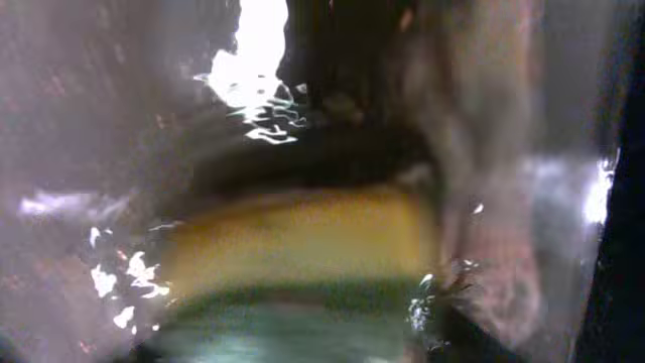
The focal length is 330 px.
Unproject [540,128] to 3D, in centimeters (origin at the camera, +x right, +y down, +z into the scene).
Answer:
(4.5, -1.1, 6.6)

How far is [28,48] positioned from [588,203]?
4.74 inches

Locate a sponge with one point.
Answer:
[301,242]

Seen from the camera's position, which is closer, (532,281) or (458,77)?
(458,77)

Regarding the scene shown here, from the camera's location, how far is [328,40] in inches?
2.38

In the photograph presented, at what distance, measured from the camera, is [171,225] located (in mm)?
79

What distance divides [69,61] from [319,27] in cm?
4.8

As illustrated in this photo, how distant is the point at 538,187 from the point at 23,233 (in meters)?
0.124

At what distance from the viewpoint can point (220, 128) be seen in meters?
0.068

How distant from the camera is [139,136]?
69 mm

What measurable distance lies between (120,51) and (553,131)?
3.43 inches

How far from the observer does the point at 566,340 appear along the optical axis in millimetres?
98

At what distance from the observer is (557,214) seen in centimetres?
7.6

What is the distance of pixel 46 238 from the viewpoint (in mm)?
82

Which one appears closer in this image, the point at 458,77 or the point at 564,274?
the point at 458,77

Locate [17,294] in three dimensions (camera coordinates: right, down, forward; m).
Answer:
(-0.084, 0.032, 0.091)

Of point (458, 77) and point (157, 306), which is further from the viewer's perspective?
point (157, 306)

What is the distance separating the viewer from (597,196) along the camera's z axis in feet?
0.241
